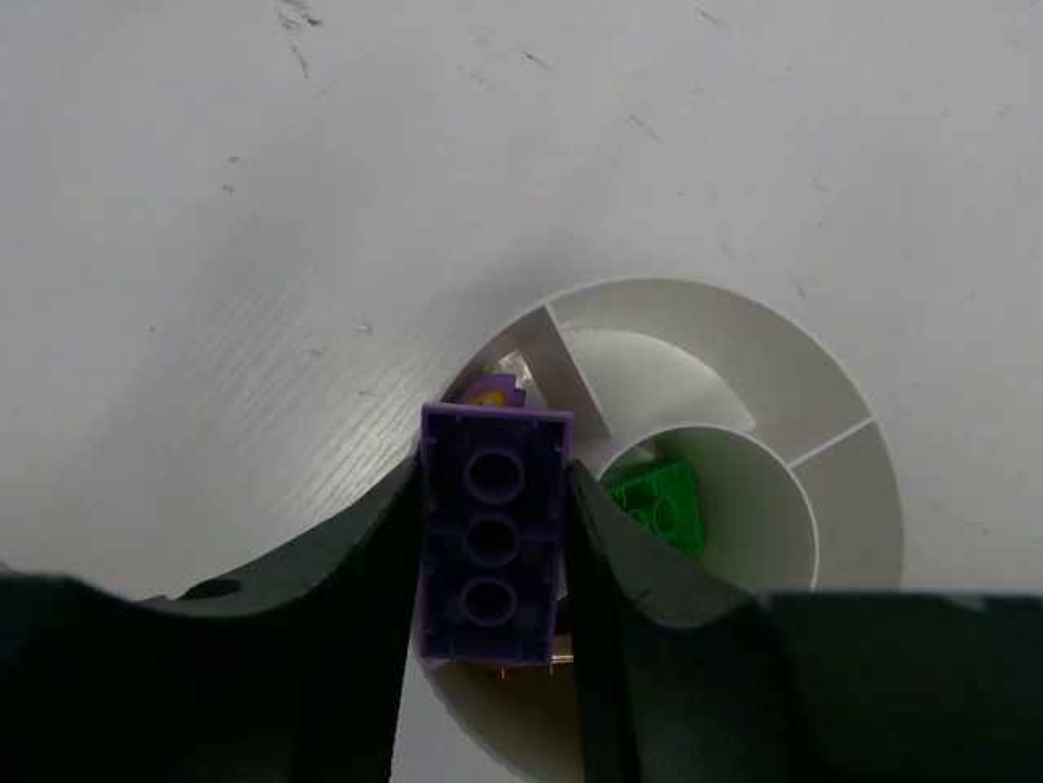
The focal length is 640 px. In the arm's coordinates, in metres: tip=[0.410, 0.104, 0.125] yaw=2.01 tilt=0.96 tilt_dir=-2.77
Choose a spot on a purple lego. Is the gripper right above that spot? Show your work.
Purple lego: at (494, 464)
Going straight down, the gripper lands at: (493, 471)
Error right in the image ≈ 0.000 m
Error up in the image ≈ 0.002 m
Image right, in the arm's axes = (cos(yaw), sin(yaw)) = (cos(2.01), sin(2.01)) = (-0.425, 0.905)
Image up, in the arm's axes = (-sin(yaw), cos(yaw)) = (-0.905, -0.425)
Move = error right × image right + error up × image up = 0.000 × (-0.425, 0.905) + 0.002 × (-0.905, -0.425) = (-0.002, -0.001) m
Target = tip + move = (0.410, 0.104) + (-0.002, -0.001) = (0.408, 0.103) m
Length of the move = √((-0.002)² + (-0.001)²) = 0.002 m
Lined up (within 0.02 m)? 0.002 < 0.02, so yes
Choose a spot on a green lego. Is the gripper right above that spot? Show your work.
Green lego: at (654, 493)
Going straight down, the gripper lands at: (493, 471)
Error right in the image ≈ 0.056 m
Error up in the image ≈ -0.008 m
Image right, in the arm's axes = (cos(yaw), sin(yaw)) = (cos(2.01), sin(2.01)) = (-0.425, 0.905)
Image up, in the arm's axes = (-sin(yaw), cos(yaw)) = (-0.905, -0.425)
Move = error right × image right + error up × image up = 0.056 × (-0.425, 0.905) + (-0.008) × (-0.905, -0.425) = (-0.017, 0.054) m
Target = tip + move = (0.410, 0.104) + (-0.017, 0.054) = (0.393, 0.158) m
Length of the move = √((-0.017)² + 0.054²) = 0.057 m
Lined up (within 0.02 m)? 0.057 ≥ 0.02, so no
